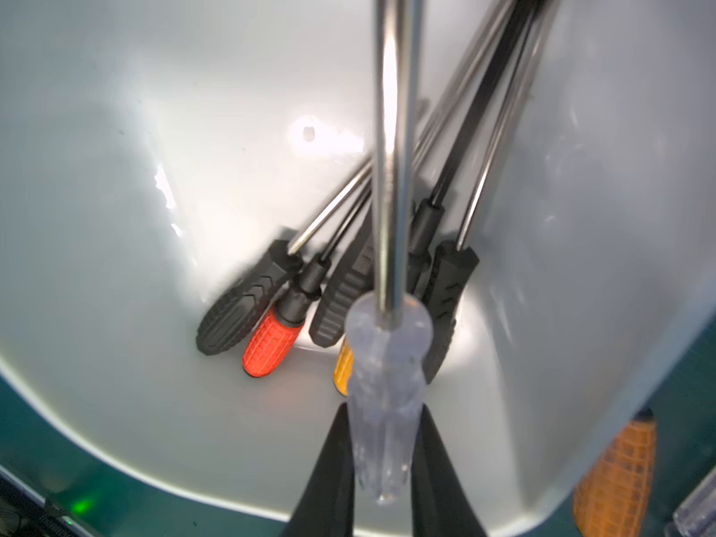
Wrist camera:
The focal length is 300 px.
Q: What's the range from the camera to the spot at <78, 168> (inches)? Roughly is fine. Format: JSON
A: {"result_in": 4}
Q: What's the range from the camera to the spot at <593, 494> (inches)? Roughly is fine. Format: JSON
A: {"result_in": 5}
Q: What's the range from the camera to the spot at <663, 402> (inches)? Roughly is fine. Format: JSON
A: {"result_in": 5}
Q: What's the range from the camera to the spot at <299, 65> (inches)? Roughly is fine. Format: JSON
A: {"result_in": 4}
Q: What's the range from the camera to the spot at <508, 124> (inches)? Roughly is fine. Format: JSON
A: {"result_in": 4}
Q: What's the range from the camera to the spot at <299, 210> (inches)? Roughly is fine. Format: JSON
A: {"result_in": 5}
